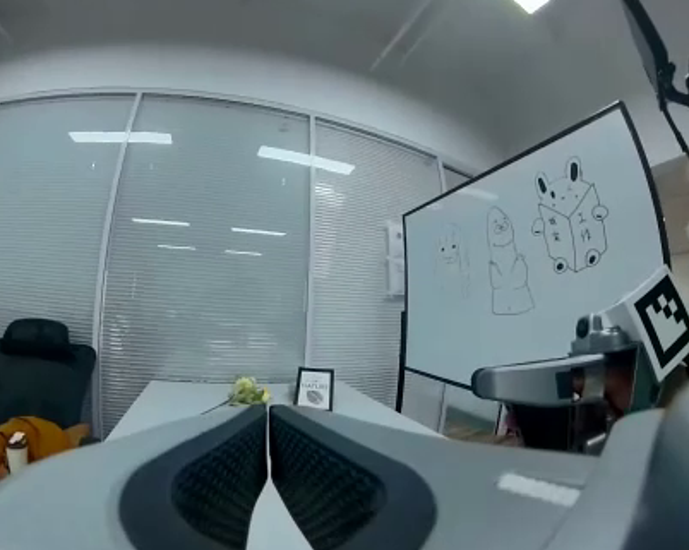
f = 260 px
What's the straight distance from pixel (x=184, y=122) over to pixel (x=263, y=170) in m? Return JSON.
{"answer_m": 0.6}
Give the depth of pixel (x=134, y=247) relative to the camera. Report lengths in m. Return JSON.
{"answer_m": 1.0}
Pixel (x=235, y=240) and pixel (x=439, y=69): distance in m? Return JSON.
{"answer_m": 2.6}
Quick one: depth of pixel (x=204, y=156) in m? Return JSON.
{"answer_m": 1.2}
Measured from the camera, is pixel (x=278, y=508) farther than pixel (x=263, y=170)? Return JSON.
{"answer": false}
